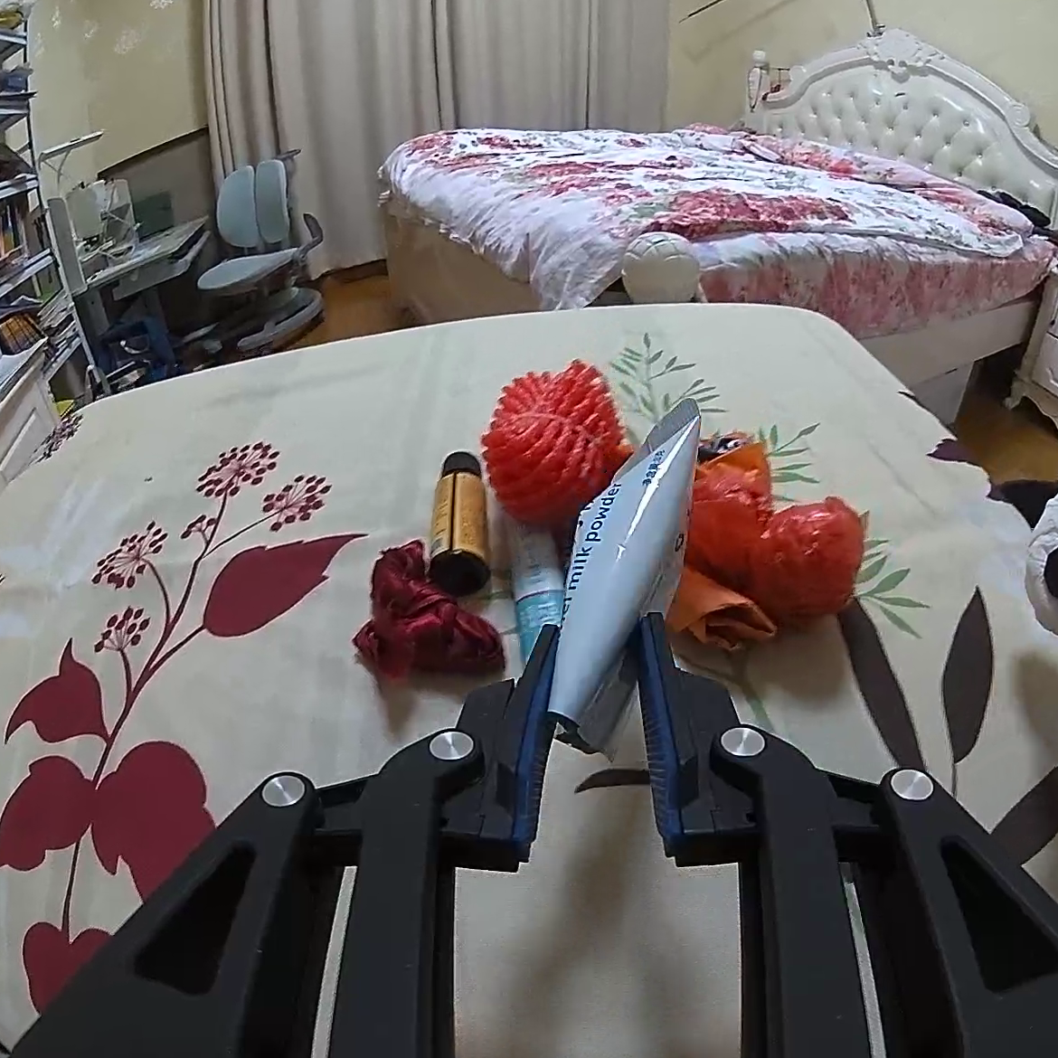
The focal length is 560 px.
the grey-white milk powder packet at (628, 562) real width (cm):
2.6
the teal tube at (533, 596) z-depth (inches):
7.9
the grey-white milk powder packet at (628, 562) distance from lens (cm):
11.9
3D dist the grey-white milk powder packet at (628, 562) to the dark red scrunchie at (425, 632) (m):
0.090
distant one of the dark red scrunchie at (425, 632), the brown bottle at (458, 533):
brown bottle
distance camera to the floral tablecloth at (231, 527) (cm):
24.4
